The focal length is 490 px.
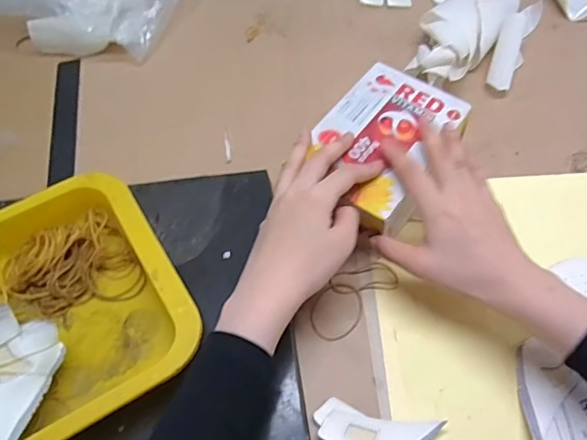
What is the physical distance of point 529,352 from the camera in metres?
0.378

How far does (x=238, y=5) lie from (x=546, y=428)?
1.875ft

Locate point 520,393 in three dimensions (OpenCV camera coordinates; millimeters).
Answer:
(183, 140, 369)

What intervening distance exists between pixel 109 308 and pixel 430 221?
0.866 feet

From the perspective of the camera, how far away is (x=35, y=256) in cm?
42.2

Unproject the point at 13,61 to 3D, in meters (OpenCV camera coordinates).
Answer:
(-0.301, -0.172, 0.596)

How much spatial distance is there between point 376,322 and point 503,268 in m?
0.118

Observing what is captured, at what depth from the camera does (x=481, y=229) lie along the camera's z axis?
364 mm

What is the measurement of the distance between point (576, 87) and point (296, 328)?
0.420m

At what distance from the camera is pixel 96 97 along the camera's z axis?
0.569 metres

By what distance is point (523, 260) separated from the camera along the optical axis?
351mm

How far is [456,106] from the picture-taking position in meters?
0.449

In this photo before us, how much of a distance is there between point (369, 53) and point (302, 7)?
11.7 cm

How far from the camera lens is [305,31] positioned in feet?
1.999

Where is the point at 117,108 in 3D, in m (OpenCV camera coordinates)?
(-0.181, -0.117, 0.560)

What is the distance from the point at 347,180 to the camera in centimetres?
38.8

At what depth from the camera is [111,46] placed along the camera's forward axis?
59.7 cm

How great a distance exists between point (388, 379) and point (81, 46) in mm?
481
